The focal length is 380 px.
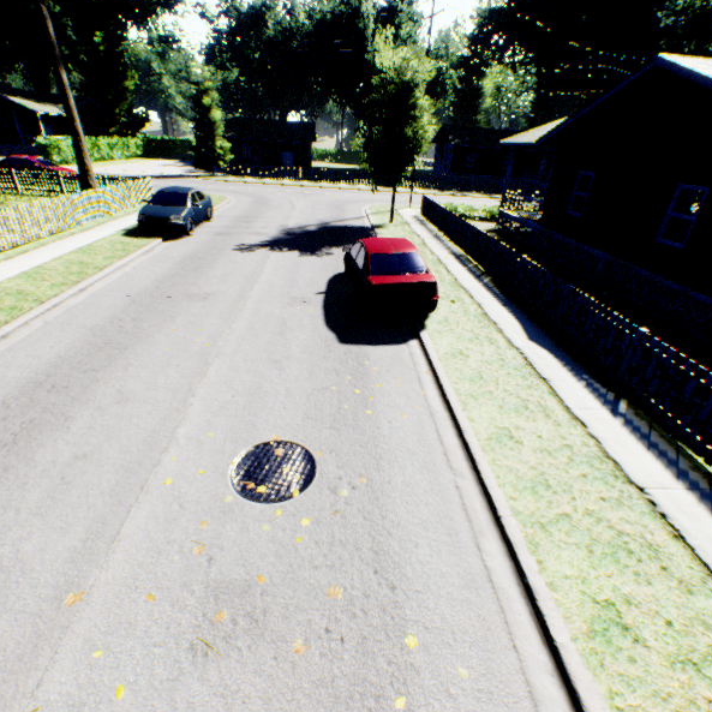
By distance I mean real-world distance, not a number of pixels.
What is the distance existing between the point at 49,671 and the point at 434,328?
26.9 feet

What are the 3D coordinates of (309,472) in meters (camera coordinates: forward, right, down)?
(5.28, -0.63, 1.58)

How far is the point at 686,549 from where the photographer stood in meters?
4.41

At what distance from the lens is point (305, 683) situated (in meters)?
3.27

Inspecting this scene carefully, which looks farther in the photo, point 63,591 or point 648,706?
point 63,591

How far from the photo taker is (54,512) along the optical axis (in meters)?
4.56

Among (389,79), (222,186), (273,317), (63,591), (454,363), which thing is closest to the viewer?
(63,591)

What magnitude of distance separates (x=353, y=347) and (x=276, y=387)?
85.5 inches

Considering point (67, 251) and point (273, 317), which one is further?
point (67, 251)

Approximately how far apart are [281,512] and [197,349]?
14.9 feet

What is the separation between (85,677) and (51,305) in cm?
881

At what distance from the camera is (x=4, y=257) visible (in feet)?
40.8

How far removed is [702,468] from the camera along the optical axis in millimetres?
5576

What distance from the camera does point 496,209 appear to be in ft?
79.5

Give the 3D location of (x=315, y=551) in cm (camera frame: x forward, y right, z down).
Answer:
(429, -44, 215)

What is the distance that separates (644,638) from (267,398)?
5.57m

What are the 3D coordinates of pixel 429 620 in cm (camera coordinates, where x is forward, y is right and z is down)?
(375, 71, 254)

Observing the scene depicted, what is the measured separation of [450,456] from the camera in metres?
5.70

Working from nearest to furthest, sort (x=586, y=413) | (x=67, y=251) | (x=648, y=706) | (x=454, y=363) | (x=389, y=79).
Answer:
(x=648, y=706), (x=586, y=413), (x=454, y=363), (x=67, y=251), (x=389, y=79)

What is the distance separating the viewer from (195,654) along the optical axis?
341 cm

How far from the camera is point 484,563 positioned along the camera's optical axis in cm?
427

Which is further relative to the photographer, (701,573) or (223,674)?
(701,573)

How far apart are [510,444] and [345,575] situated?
317 centimetres
